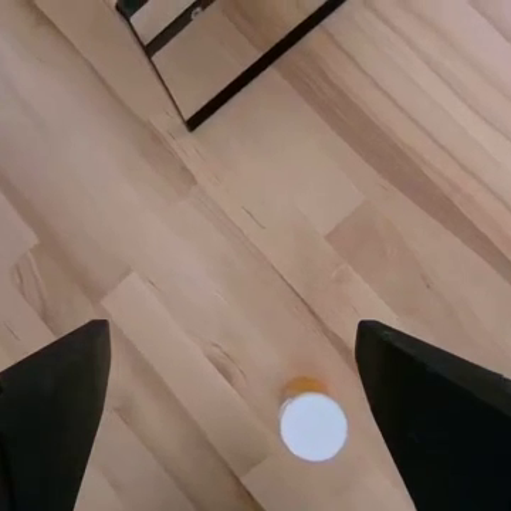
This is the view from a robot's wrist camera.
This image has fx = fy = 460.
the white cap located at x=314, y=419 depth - 12 inches
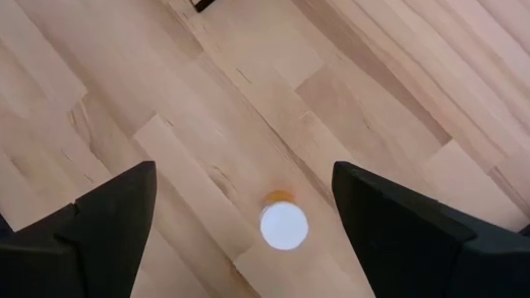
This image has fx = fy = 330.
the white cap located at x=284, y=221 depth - 12 inches
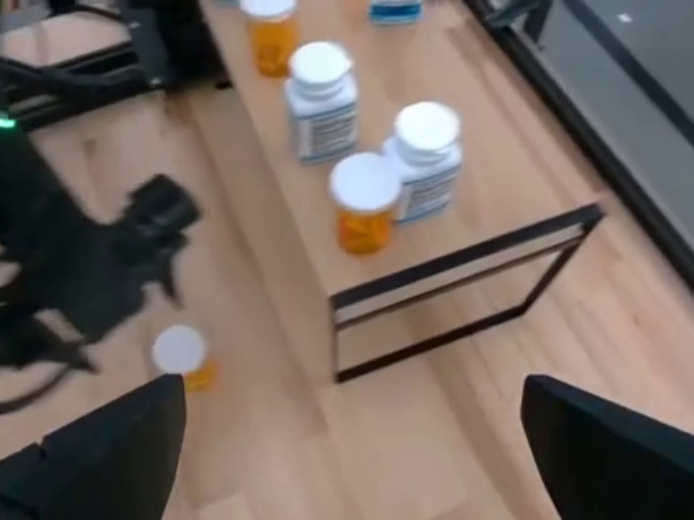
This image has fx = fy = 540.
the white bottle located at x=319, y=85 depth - 14 inches
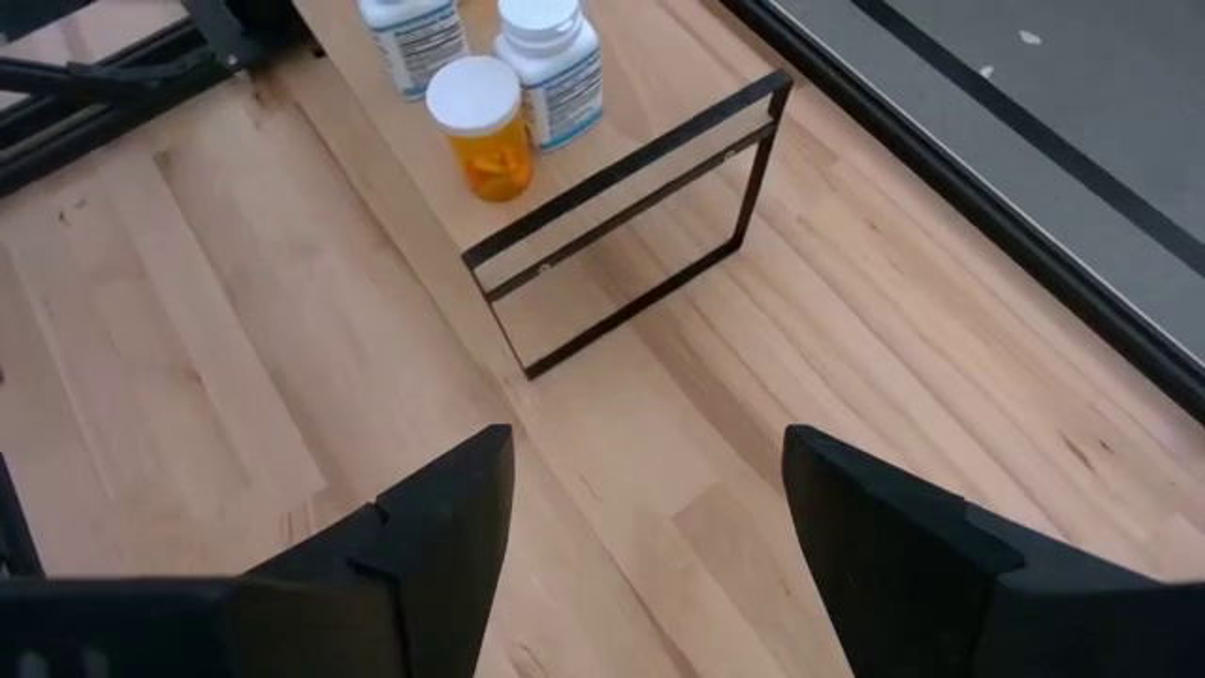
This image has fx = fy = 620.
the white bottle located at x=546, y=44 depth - 11 inches
